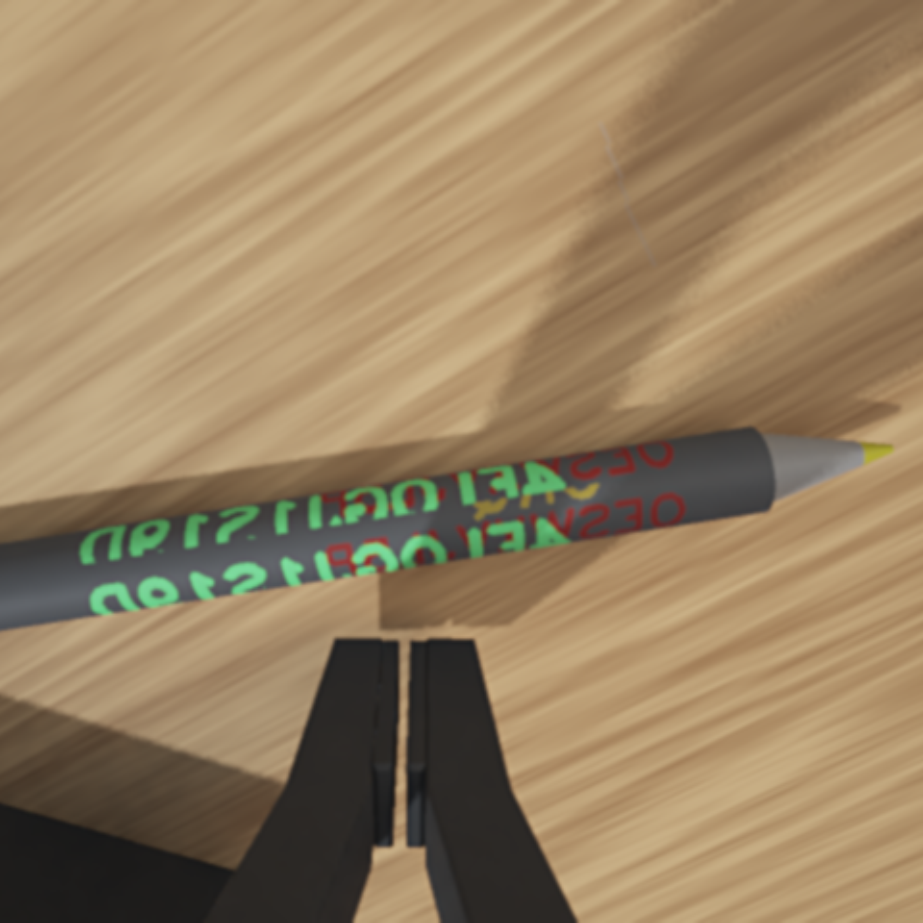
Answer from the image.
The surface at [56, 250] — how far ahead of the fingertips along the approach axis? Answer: about 0.3in
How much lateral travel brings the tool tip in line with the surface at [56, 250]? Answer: left: 1.4in
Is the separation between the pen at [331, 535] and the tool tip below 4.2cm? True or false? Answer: true
